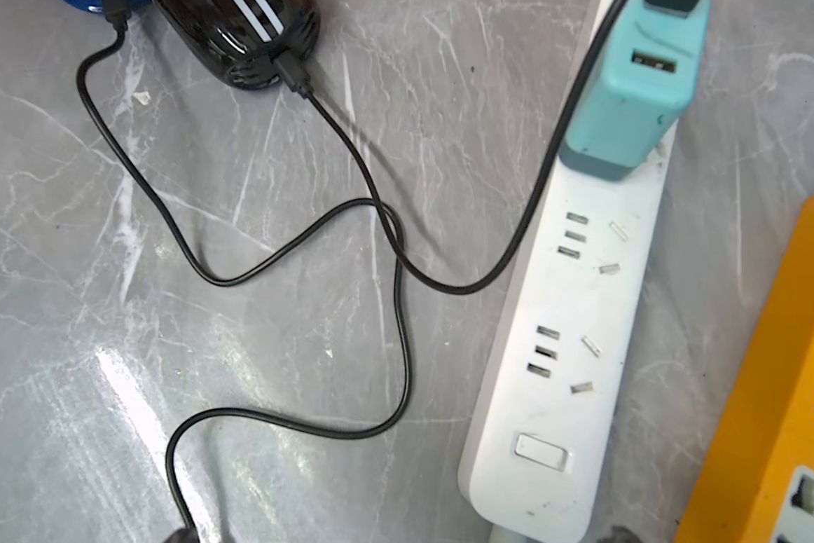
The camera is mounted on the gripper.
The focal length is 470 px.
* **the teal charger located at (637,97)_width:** 2.7 centimeters
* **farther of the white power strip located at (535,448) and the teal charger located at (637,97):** the white power strip
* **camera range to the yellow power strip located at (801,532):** 14.5 centimeters
